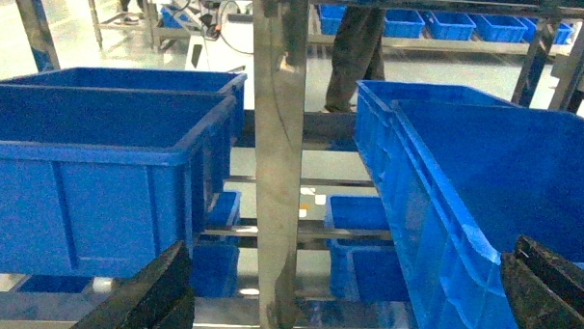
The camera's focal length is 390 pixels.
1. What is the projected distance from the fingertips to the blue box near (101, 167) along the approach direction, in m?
0.284 metres
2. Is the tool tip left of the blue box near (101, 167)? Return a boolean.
False
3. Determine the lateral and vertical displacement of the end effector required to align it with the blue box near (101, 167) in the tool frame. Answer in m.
0.239 metres left / 0.152 metres down
